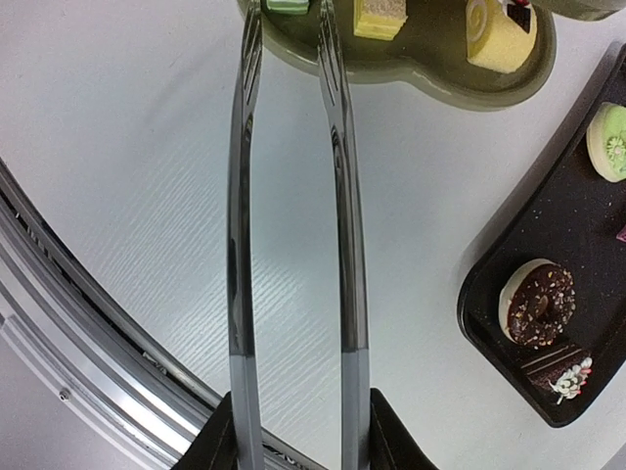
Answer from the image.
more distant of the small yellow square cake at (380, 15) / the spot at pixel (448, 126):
the spot at pixel (448, 126)
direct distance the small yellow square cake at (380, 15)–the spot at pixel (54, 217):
0.270 meters
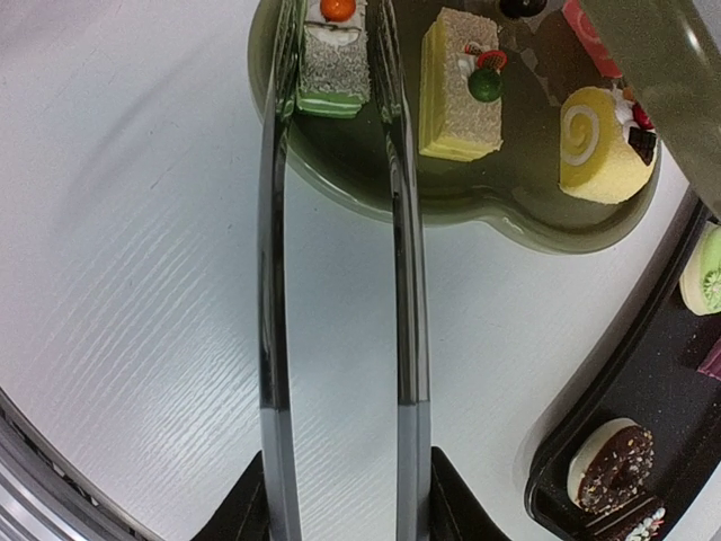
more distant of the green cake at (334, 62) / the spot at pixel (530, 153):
the spot at pixel (530, 153)
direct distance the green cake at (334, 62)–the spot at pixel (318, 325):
0.114 meters
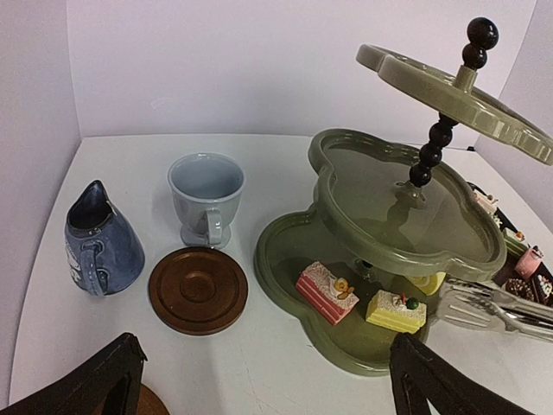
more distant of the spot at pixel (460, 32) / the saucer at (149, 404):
the spot at pixel (460, 32)
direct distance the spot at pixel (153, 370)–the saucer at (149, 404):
0.037 meters
